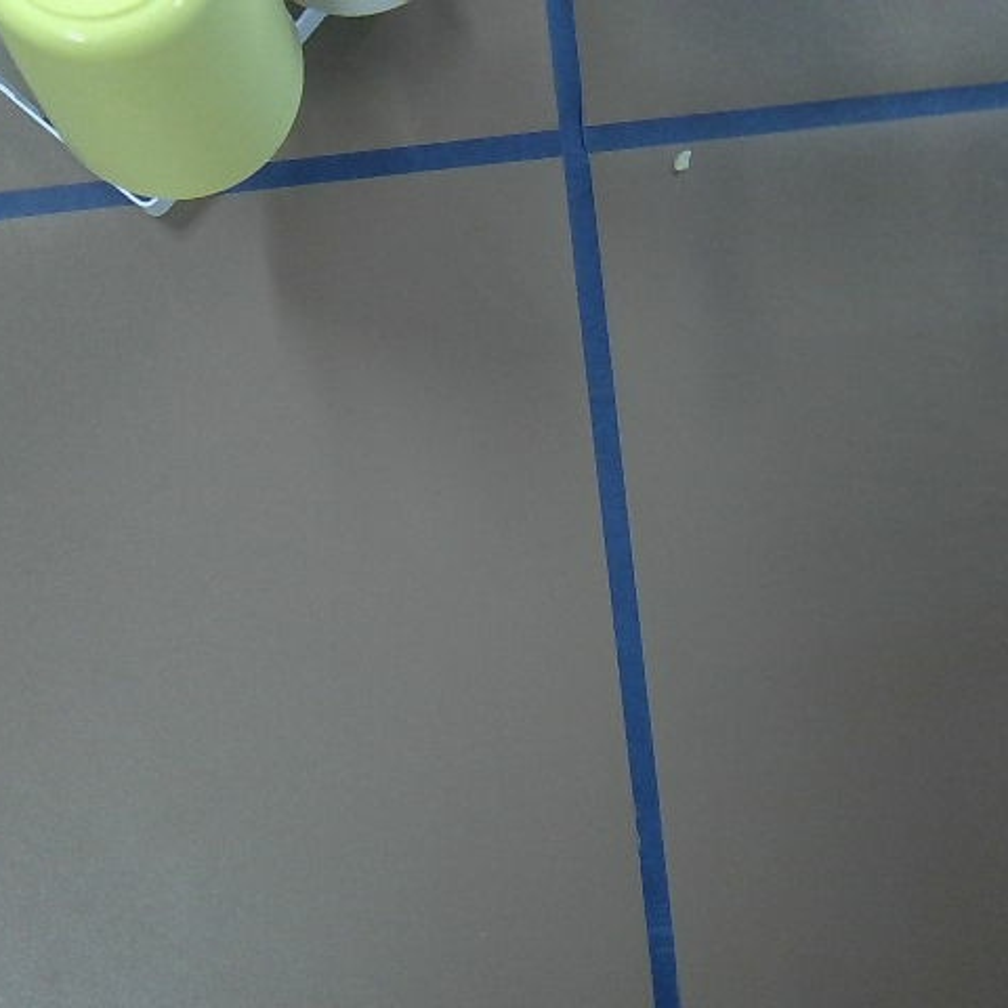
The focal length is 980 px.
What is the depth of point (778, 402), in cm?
36.8
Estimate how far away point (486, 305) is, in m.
0.37
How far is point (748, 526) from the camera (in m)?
0.37
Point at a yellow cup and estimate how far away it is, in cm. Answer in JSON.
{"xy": [173, 95], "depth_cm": 23.0}
